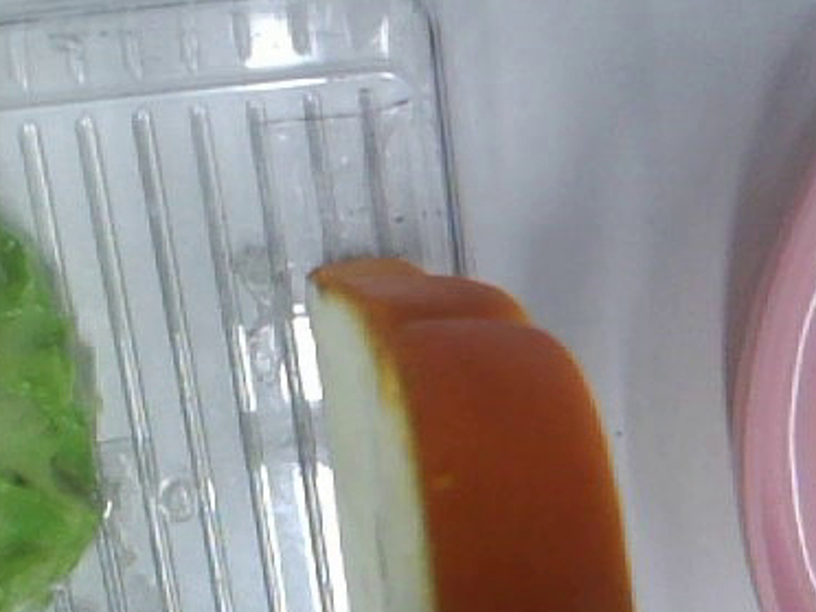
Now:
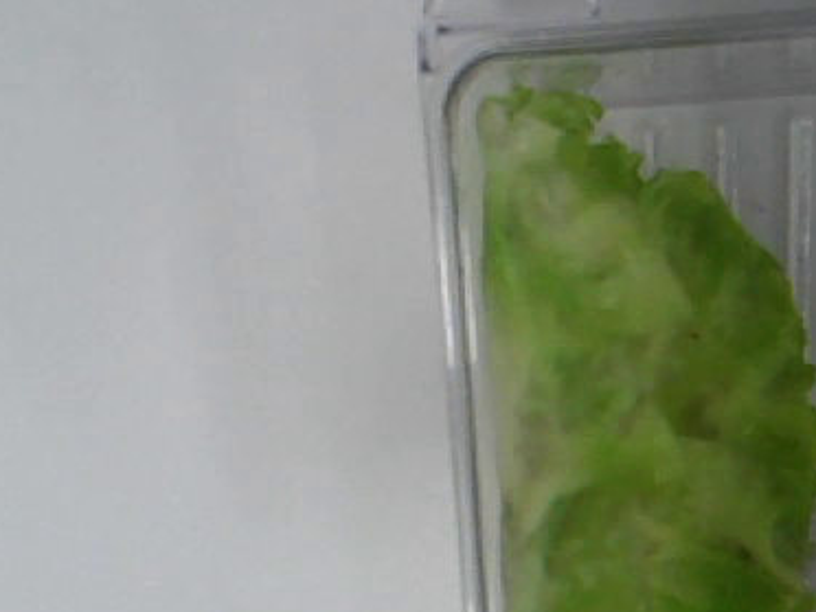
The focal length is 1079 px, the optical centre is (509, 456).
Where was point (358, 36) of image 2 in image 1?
out of view
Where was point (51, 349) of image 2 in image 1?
out of view
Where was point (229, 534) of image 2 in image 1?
out of view
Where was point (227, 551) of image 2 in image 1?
out of view
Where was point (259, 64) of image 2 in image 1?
out of view
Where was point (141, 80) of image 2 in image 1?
out of view
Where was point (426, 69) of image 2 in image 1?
out of view
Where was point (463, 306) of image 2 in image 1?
out of view
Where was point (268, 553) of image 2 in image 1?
out of view
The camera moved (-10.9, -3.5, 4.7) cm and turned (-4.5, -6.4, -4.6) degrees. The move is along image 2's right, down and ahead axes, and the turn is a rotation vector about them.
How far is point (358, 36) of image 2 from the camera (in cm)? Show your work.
In image 1: out of view, so can't triangulate
Depth ≈ 17.1 cm
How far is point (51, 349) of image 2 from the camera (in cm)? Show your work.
In image 1: out of view, so can't triangulate
Depth ≈ 18.9 cm
